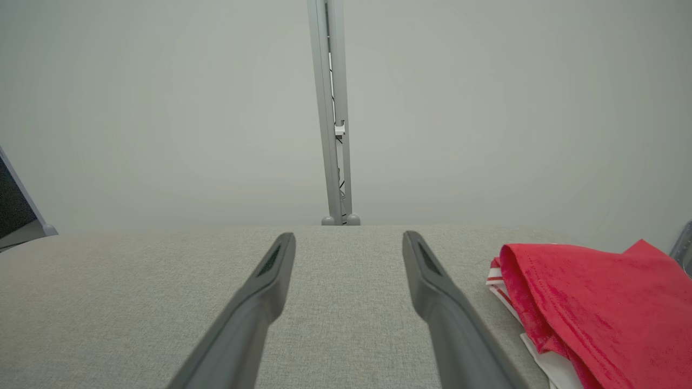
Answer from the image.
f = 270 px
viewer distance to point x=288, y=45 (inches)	24
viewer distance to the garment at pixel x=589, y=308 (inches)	8
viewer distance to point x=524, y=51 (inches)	22
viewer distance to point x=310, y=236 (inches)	17
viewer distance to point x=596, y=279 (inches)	9
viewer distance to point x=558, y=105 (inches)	24
